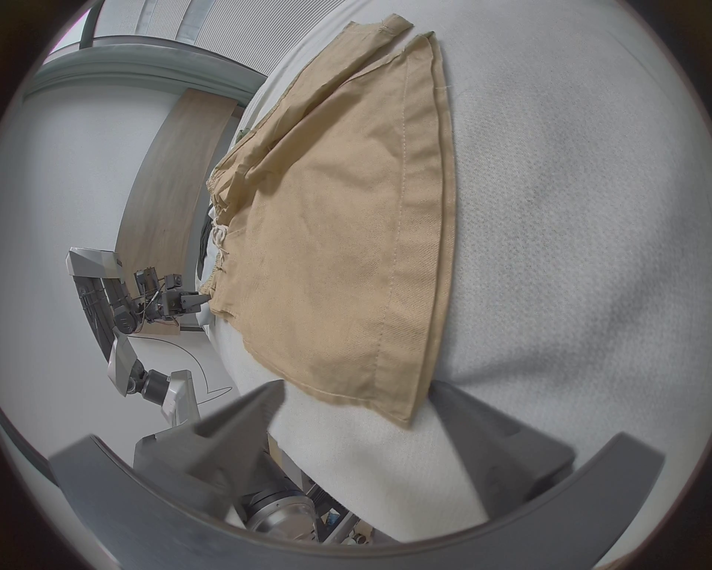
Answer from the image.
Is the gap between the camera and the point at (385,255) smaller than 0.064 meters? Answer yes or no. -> No.
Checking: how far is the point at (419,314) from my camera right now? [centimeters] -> 7.5 centimeters.
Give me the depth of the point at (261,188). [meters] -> 0.223 meters.
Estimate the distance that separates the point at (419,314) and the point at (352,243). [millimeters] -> 55 millimeters.
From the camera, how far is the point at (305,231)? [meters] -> 0.145 meters.
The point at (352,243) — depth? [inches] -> 4.2 inches.
